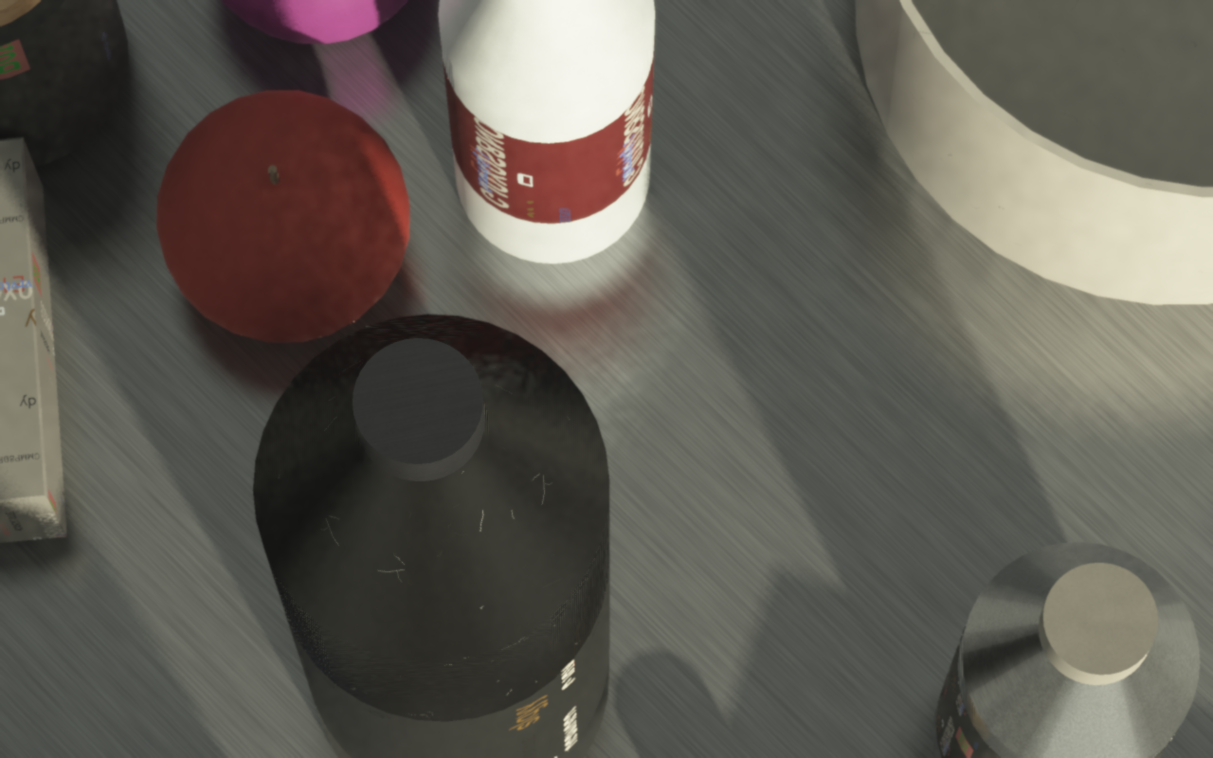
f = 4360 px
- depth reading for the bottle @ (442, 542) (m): 1.0
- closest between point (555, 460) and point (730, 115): point (555, 460)
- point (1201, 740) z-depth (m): 1.3
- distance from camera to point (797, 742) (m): 1.3
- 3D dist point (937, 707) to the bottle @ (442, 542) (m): 0.3
